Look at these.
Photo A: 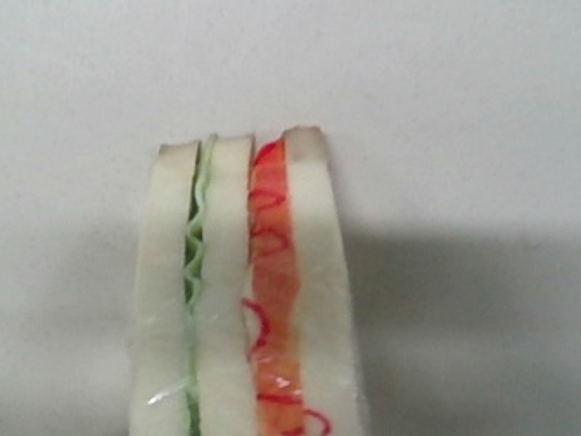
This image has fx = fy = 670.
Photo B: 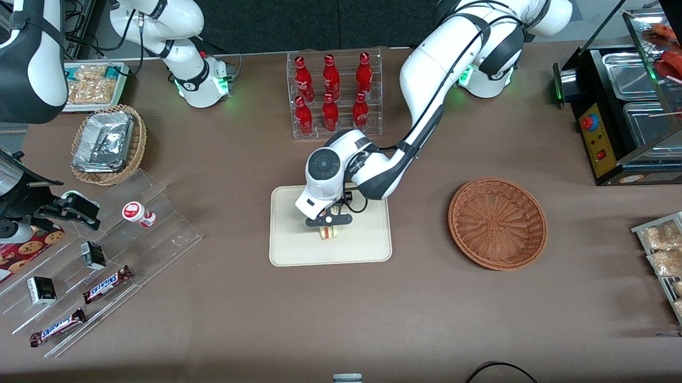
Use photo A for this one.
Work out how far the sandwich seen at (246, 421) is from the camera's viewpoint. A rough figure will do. roughly 13 centimetres
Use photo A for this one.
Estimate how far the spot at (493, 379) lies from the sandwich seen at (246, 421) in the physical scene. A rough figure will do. roughly 11 centimetres
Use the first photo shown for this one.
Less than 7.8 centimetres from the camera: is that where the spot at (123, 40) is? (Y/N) N
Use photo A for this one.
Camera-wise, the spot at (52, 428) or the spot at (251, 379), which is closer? the spot at (251, 379)
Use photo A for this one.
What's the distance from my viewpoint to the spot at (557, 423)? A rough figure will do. roughly 21 centimetres
